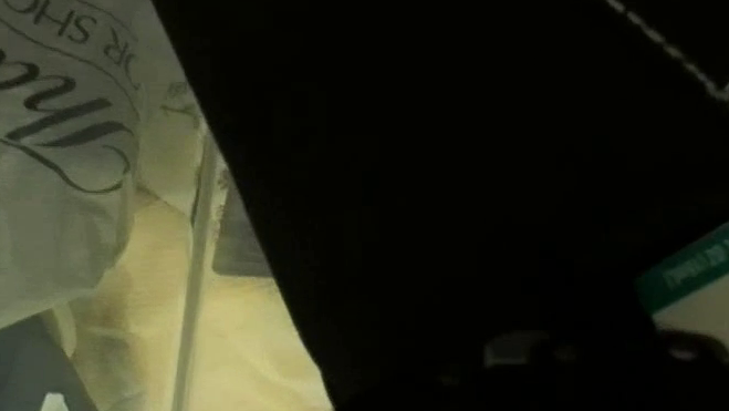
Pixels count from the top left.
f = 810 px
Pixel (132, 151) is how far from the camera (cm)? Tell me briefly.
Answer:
Roughly 32.1 centimeters from the viewpoint.
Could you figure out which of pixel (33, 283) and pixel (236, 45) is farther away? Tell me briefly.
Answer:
pixel (33, 283)
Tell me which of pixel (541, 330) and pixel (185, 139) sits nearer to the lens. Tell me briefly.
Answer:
Should be pixel (541, 330).
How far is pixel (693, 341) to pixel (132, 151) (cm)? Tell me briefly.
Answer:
approx 24.4 centimeters
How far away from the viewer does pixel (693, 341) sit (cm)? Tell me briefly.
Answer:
Around 12.7 centimeters.
